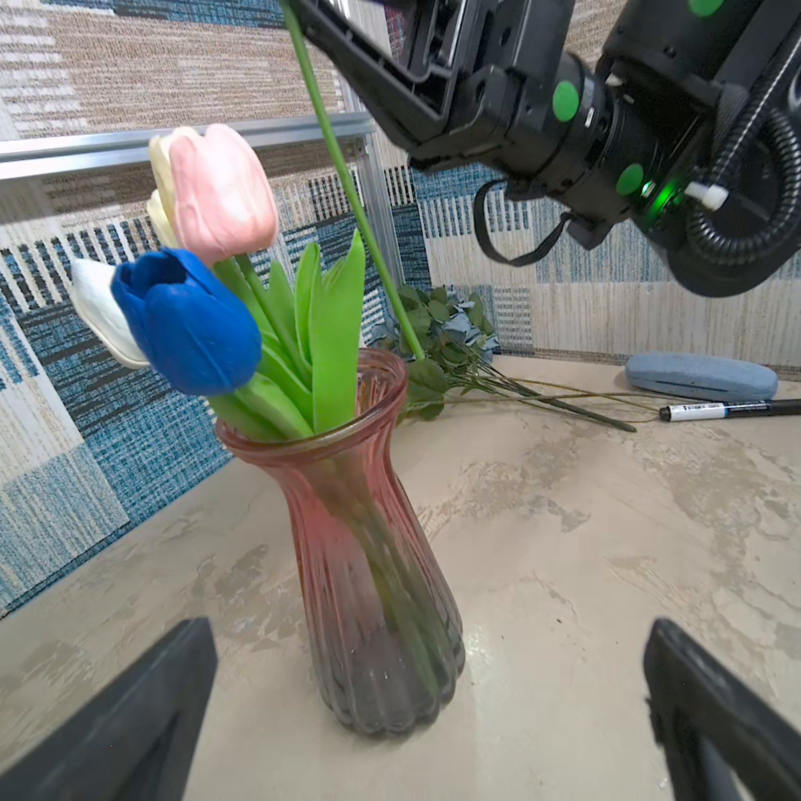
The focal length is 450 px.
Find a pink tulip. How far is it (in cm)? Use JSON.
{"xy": [224, 207], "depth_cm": 15.9}
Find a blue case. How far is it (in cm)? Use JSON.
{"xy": [678, 374], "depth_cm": 54.9}
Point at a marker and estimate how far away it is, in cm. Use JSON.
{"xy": [758, 407], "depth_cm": 49.3}
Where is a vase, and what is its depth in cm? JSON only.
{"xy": [384, 624], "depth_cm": 25.7}
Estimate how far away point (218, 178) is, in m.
0.16
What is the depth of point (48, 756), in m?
0.06
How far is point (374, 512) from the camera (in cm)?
23.6
